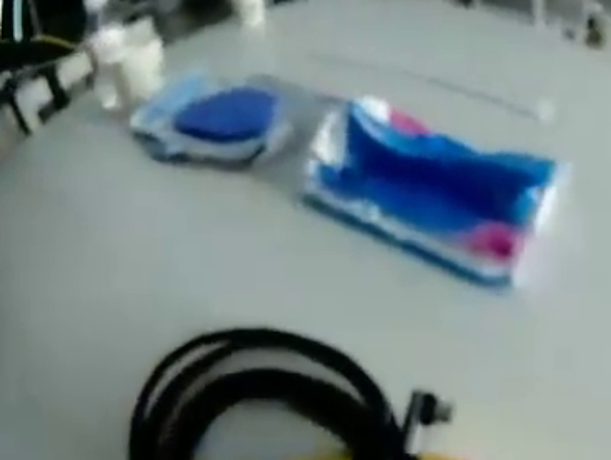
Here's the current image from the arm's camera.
Q: Along the viewing direction, how far away is pixel (233, 242) in centimetres? Leave out the unit.
A: 19.7
Q: does the camera sit more than 8 centimeters from pixel (437, 184)
(Y/N)
A: Y
Q: what is distance of pixel (397, 52) to the camera
(in centimetres) Leave out the unit.
A: 40.9
